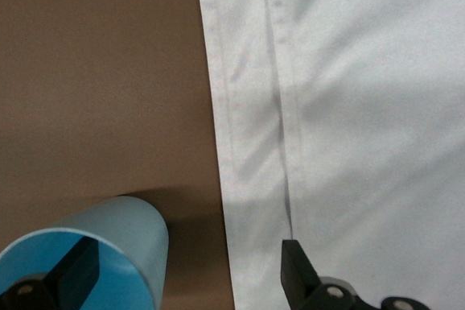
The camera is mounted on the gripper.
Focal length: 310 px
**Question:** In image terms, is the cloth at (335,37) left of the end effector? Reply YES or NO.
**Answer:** NO

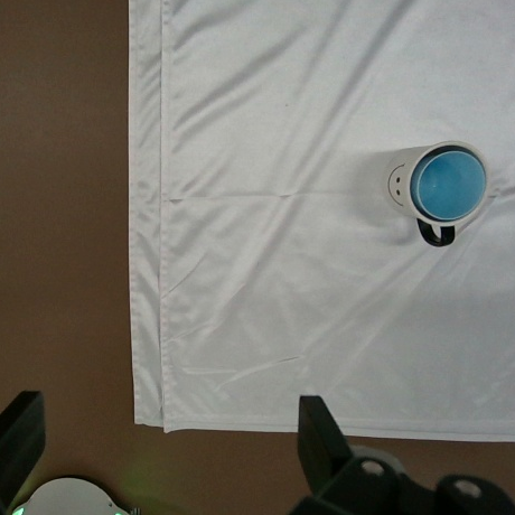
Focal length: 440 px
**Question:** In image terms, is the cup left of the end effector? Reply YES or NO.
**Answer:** NO

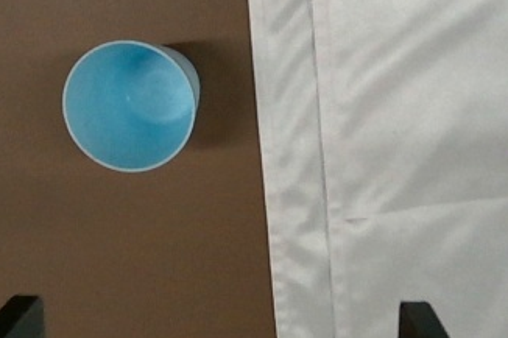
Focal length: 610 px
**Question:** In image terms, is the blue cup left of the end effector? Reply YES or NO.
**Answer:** YES

